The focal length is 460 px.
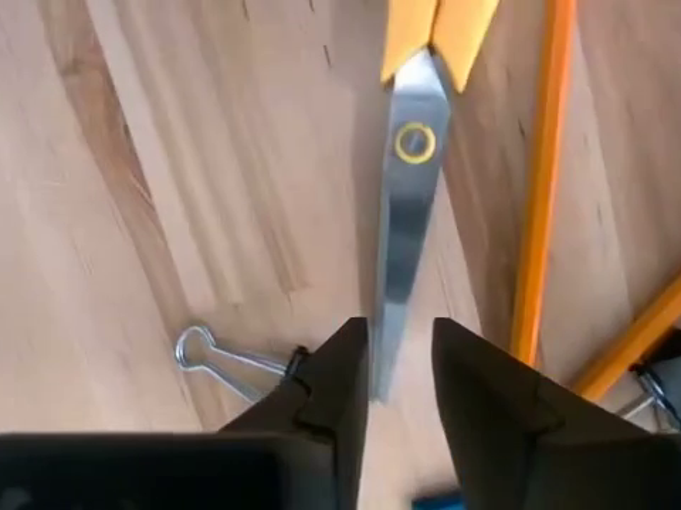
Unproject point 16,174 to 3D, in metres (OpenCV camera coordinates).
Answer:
(-0.100, -0.025, 0.147)

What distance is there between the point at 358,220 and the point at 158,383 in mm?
84

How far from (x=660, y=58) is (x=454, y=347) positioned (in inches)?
3.74

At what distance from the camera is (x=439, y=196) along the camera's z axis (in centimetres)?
12.9

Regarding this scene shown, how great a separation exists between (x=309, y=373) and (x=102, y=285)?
101mm

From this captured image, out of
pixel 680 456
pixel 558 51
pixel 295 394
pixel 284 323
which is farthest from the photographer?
pixel 284 323

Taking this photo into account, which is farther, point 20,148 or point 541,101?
point 20,148

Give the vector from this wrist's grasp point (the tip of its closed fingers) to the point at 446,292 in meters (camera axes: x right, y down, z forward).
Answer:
(0.015, -0.008, 0.024)

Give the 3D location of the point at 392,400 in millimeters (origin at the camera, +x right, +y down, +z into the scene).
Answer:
(16, 44, 140)

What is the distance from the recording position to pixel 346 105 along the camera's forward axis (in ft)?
0.423

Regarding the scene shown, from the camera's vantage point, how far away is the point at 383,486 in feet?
0.478

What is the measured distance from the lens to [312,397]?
0.067 m

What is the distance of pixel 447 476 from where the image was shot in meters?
0.143

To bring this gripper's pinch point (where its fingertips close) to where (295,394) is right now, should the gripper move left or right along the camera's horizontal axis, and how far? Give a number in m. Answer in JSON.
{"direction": "left", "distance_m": 0.023}

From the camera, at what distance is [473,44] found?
111 mm

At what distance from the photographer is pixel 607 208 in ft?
0.398

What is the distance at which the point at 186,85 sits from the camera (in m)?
0.135

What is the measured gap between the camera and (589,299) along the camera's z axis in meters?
0.126

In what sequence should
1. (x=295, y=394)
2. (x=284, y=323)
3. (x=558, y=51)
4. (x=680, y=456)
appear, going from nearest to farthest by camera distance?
(x=680, y=456), (x=295, y=394), (x=558, y=51), (x=284, y=323)

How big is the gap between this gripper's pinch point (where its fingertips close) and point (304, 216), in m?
0.048

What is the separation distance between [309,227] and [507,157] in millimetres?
58

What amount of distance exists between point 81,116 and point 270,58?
0.198ft

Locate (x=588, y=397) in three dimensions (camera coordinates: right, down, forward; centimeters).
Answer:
(7.1, 4.1, 12.9)

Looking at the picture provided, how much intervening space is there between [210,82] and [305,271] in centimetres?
6.0

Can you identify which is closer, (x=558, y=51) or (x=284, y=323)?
(x=558, y=51)

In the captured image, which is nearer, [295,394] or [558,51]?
[295,394]

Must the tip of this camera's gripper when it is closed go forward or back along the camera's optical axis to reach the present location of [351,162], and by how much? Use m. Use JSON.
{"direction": "forward", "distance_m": 0.023}
